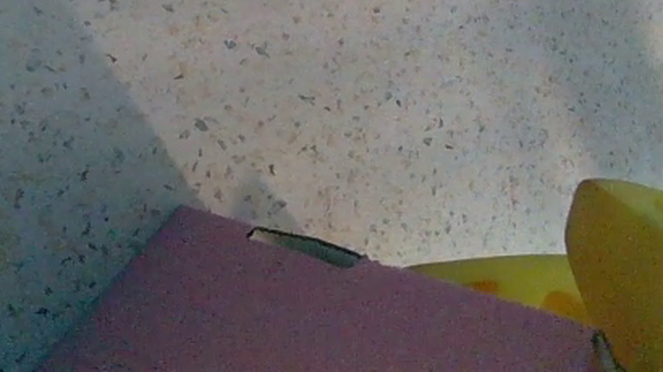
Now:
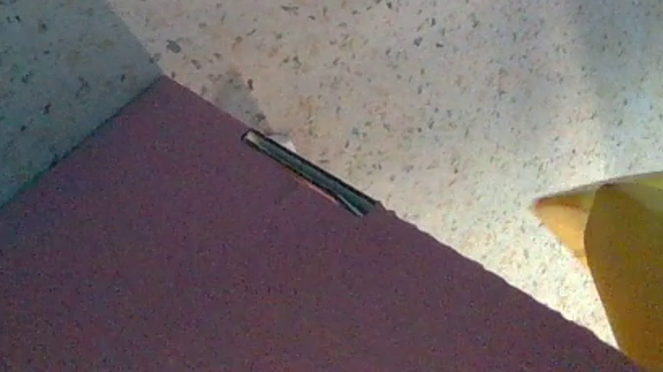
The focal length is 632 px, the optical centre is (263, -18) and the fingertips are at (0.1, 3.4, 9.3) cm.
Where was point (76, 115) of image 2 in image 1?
[111, 184]
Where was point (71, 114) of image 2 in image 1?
[106, 182]
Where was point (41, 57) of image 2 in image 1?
[82, 124]
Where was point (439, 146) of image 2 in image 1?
[457, 252]
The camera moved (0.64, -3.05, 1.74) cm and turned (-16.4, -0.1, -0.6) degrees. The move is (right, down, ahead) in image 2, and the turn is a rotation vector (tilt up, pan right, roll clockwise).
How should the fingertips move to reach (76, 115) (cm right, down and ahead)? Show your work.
Match in image 1: (111, 184)
Lens distortion: small
Corrected for the turn = (111, 184) rotated by (16.4, 0.1, 0.6) degrees = (118, -5)
Shift in y = -5 - 115 = -120 px
Pixels from centre = -5 - (-18) = 13 px
Depth = (focal length · move down - pixels from centre · move ahead) / shift = (632 · (-3.05) - 13 · 1.74) / (-120) = (-1927.6 - 22.62) / (-120) = -1950.22 / (-120) = 16.3 cm
Right of the camera = (x - centre x) · depth / focal length = (76 - 263) · 16.3 / 632 = -4.8 cm
Down from the camera = (y - centre y) · depth / focal length = (115 - (-18)) · 16.3 / 632 = 3.4 cm
Offset = (right, down, depth) - fingertips = (-4.8, 3.4, 16.3) - (0.1, 3.4, 9.3) = (-4.9, 0.0, 7.0) cm
Would the fingertips close on that exact spot? no
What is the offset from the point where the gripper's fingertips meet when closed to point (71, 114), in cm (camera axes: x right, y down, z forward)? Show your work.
Match in image 1: (106, 182)
Lens distortion: small
Corrected for the turn = (106, 182) rotated by (16.4, 0.1, 0.6) degrees = (113, -7)
Shift in y = -7 - 114 = -121 px
Pixels from centre = -7 - (-18) = 11 px
Depth = (focal length · move down - pixels from centre · move ahead) / shift = (632 · (-3.05) - 11 · 1.74) / (-121) = (-1927.6 - 19.14) / (-121) = -1946.74 / (-121) = 16.1 cm
Right of the camera = (x - centre x) · depth / focal length = (71 - 263) · 16.1 / 632 = -4.9 cm
Down from the camera = (y - centre y) · depth / focal length = (114 - (-18)) · 16.1 / 632 = 3.4 cm
Offset = (right, down, depth) - fingertips = (-4.9, 3.4, 16.1) - (0.1, 3.4, 9.3) = (-5.0, 0.0, 6.8) cm
Would the fingertips close on that exact spot? no
